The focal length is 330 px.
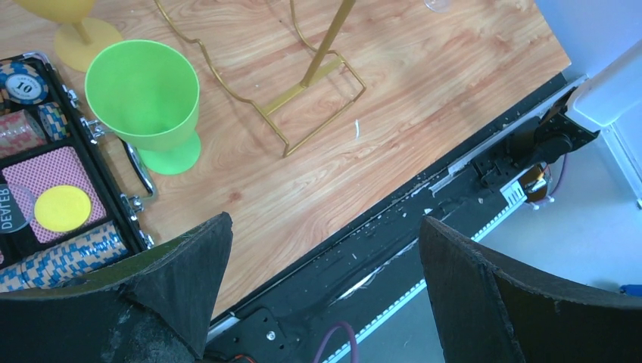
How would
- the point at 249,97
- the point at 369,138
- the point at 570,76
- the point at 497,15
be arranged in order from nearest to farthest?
the point at 249,97 → the point at 369,138 → the point at 497,15 → the point at 570,76

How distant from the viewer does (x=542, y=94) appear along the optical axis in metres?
0.680

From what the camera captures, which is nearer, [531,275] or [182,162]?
[531,275]

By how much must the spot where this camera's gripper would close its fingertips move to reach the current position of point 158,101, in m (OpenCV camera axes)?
(-0.174, -0.104, 0.189)

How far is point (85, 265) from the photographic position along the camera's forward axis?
32.8 centimetres

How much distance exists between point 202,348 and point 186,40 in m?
0.433

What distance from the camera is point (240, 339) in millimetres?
396

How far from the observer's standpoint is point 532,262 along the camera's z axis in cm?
57.0

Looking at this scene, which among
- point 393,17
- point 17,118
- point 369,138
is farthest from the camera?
point 393,17

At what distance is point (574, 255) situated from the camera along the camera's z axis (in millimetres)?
608

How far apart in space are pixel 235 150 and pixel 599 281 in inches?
27.86

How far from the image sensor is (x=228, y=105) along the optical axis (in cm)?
44.8

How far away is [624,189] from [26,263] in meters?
1.004

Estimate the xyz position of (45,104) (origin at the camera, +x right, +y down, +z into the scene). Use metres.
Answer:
(-0.300, -0.085, 0.345)

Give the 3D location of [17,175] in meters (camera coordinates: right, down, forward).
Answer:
(-0.324, -0.009, 0.339)

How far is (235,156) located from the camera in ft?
1.439

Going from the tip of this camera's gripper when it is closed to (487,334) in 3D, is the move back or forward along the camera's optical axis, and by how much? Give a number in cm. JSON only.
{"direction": "back", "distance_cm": 6.3}

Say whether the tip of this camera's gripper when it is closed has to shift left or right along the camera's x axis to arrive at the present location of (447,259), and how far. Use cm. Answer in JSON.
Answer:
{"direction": "right", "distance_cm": 4.4}

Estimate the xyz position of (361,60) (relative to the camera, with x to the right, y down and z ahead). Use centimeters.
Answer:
(5.6, -20.3, 53.1)

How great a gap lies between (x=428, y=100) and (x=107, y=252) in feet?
1.667

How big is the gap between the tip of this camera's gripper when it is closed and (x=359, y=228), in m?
0.338

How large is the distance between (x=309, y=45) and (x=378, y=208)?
0.887 feet

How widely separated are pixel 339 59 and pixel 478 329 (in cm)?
43.0

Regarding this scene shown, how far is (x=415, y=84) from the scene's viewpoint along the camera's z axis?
55.8 cm

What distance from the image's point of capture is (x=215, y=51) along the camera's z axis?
45.5 cm

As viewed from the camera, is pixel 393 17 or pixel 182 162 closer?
pixel 182 162
